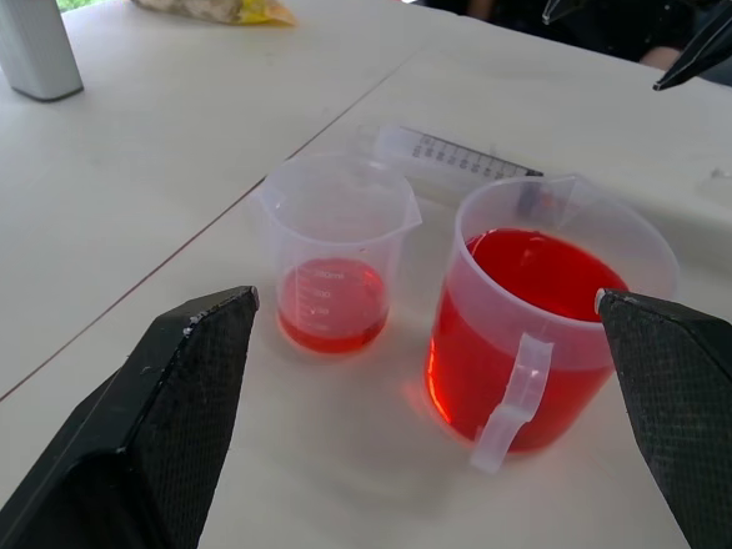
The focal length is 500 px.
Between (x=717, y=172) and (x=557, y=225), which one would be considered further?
(x=717, y=172)

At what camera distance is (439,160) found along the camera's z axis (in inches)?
14.51

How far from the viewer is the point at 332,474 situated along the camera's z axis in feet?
0.754

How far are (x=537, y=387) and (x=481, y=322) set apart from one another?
3.2cm

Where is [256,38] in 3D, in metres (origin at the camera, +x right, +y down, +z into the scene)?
(-0.126, -0.274, 0.566)

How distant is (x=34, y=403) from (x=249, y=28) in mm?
495

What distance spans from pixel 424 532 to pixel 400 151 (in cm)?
26.8

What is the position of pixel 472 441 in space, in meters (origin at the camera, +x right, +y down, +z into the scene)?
(0.052, 0.081, 0.239)

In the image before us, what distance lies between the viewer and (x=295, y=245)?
224mm

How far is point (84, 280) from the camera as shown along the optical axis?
294 mm

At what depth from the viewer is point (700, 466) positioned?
0.223 ft

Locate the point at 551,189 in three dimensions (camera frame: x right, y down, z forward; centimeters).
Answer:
(8.7, -4.0, 22.8)

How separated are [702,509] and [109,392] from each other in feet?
0.269

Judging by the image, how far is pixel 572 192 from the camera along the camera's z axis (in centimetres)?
22.8

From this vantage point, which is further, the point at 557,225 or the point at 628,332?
the point at 557,225

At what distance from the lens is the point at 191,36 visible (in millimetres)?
555

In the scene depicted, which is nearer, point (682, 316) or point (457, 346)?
point (682, 316)

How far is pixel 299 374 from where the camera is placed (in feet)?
0.872

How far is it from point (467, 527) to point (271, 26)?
580 mm

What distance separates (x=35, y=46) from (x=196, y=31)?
0.660 feet

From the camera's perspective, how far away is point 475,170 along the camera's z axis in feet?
1.186

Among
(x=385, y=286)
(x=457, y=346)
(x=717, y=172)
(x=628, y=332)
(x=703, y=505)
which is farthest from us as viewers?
(x=717, y=172)

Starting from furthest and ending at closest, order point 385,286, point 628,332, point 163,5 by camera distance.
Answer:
point 163,5, point 385,286, point 628,332
